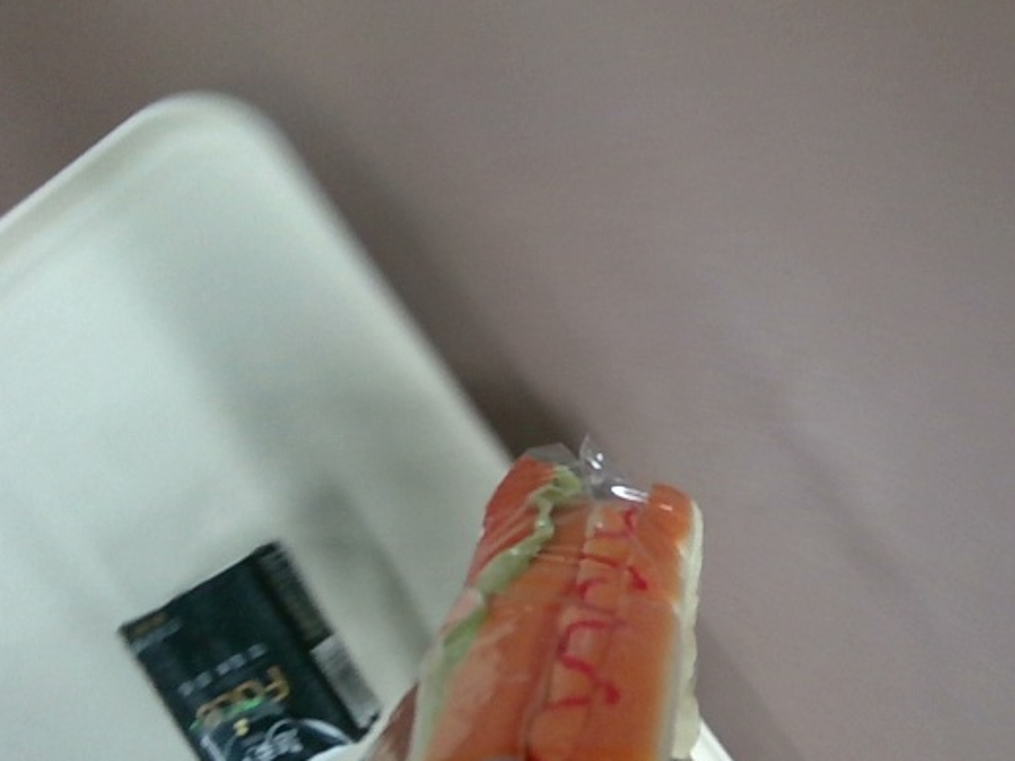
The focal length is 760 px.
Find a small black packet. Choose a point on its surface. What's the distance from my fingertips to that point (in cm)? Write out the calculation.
Where the fingertips would meet: pixel (570, 722), depth: about 15.5 cm
Small black packet: pixel (238, 677), depth: about 24.7 cm
Ahead = object depth - fingertip depth = 24.7 - 15.5 = 9.2 cm
Right of the fingertips: about -11.6 cm
Down from the fingertips: about 1.8 cm
Straight-line distance = sqrt(ahead^2 + right^2 + down^2) = sqrt(9.2^2 + (-11.6)^2 + 1.8^2) = 14.9 cm
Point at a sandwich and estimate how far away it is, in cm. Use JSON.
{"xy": [580, 636], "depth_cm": 11.6}
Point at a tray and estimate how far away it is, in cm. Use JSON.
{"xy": [179, 381], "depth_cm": 27.2}
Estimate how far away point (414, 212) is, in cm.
26.9
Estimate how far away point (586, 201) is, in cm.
26.8
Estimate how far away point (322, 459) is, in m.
0.273
